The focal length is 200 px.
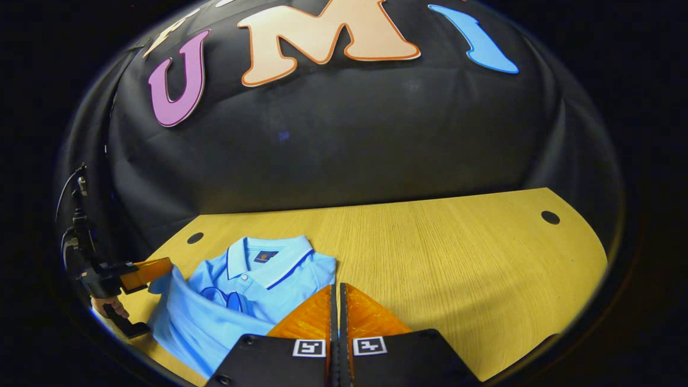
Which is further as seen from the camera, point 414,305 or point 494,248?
point 494,248

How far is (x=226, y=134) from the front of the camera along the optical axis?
354mm

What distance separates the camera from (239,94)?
30.9cm

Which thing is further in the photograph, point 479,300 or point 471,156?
point 471,156

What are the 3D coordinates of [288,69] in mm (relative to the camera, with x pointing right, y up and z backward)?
(-106, 286, -292)

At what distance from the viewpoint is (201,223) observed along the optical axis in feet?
1.454

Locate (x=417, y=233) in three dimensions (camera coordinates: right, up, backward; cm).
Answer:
(13.0, -7.9, -31.0)

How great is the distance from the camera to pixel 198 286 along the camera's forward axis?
0.214m

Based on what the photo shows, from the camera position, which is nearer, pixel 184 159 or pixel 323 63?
pixel 323 63

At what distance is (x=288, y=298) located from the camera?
0.211 m

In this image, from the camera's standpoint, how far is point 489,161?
36.6cm

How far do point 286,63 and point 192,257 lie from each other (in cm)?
51.3

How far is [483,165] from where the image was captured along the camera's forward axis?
374mm

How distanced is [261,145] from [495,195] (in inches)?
23.11

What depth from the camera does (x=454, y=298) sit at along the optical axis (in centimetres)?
17.4

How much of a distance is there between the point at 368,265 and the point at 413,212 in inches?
6.96

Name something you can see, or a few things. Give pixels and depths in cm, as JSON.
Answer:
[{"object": "black cloth wall", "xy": [342, 144], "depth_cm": 37.6}]

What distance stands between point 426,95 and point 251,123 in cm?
36.9
